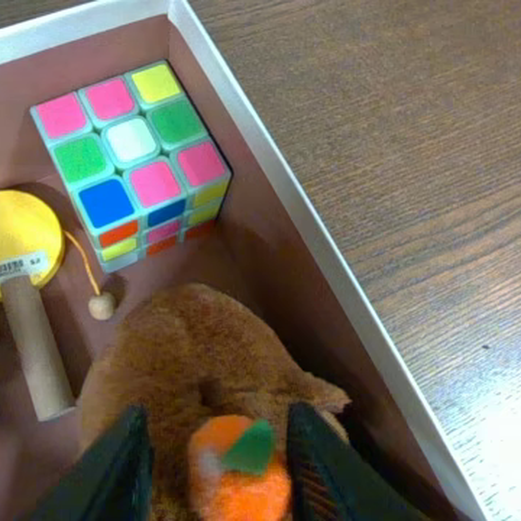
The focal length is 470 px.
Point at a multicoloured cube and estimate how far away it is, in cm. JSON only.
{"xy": [132, 149], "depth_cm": 17.1}
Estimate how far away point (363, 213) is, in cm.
24.2
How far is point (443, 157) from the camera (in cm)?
25.9
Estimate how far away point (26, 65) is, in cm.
15.4
